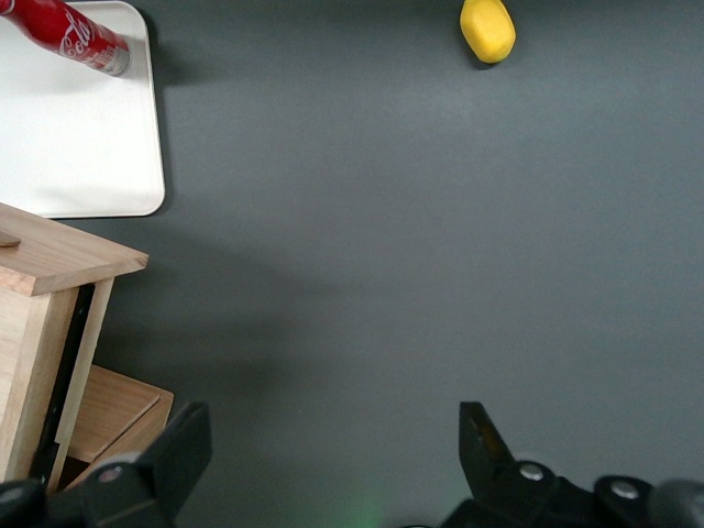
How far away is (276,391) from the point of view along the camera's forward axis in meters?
0.636

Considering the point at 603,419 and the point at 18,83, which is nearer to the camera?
the point at 18,83

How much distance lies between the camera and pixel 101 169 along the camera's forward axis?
1.895 feet

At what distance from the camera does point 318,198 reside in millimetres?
584

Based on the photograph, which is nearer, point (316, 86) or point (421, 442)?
point (316, 86)

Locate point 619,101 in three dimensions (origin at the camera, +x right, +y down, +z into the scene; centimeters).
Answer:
(34.8, -21.6, 55.7)

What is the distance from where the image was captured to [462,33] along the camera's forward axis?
0.544 metres

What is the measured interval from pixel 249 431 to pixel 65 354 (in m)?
0.342

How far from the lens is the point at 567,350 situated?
0.620m

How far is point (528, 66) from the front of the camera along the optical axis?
55.0cm

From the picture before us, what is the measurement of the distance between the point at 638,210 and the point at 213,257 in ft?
1.958

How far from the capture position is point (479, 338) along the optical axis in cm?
61.8

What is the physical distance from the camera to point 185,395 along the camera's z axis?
638 millimetres

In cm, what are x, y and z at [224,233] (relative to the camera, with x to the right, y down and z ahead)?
(-18.5, -4.3, 59.4)

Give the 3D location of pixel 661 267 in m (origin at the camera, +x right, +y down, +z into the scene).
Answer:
(0.433, 0.005, 0.596)

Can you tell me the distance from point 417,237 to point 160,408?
1.433 feet

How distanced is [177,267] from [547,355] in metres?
0.552

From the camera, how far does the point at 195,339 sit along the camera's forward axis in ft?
2.042

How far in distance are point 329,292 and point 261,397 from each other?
195 millimetres

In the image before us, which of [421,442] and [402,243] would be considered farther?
[421,442]

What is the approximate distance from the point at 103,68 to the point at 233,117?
6.54 inches
